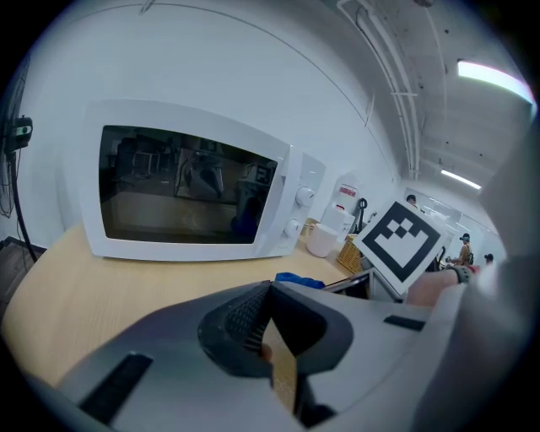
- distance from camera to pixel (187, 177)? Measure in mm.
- about 156 mm
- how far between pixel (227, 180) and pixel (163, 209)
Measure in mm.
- about 107 mm
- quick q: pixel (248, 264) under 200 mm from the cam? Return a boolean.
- false
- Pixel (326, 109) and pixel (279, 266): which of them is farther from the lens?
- pixel (326, 109)
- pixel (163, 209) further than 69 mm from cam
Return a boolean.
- true
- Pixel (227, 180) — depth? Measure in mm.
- about 184 mm
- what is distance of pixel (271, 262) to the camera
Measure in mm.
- about 303 mm
